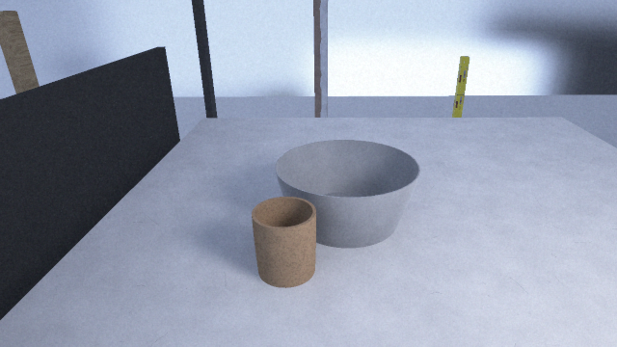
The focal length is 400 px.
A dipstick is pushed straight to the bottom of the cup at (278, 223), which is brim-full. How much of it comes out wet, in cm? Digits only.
9

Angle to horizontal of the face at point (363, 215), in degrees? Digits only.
76

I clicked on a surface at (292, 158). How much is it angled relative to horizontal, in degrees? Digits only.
79

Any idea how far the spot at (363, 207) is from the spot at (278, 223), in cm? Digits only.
12

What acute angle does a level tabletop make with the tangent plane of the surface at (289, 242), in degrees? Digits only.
89

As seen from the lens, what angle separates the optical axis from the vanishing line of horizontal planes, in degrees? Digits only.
25

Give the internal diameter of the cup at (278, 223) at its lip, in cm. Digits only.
8

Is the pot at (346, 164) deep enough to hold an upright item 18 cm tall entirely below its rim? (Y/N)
N

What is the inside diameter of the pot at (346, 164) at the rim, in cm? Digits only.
22

